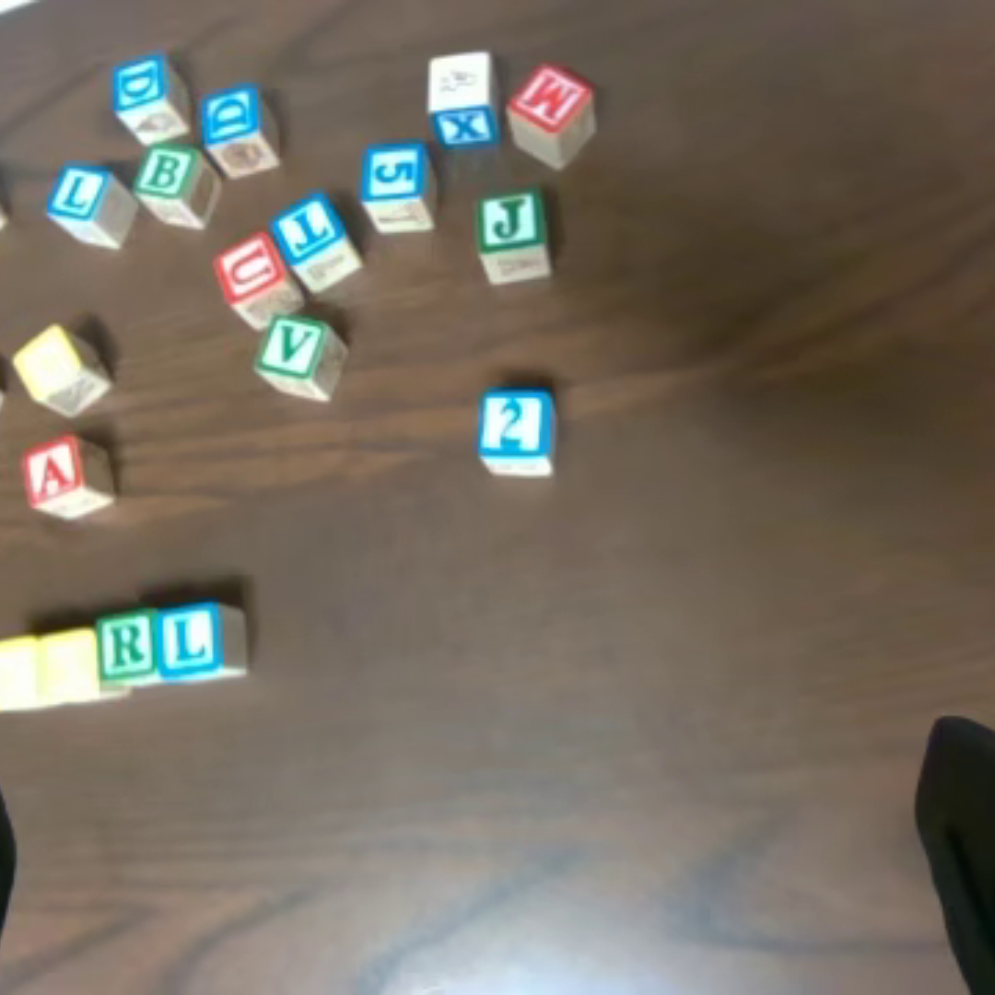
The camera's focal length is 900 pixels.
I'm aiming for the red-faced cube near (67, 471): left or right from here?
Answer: left
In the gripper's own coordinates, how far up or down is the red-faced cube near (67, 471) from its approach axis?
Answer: 9.8 cm down
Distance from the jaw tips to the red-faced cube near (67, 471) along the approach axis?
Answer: 32.4 cm
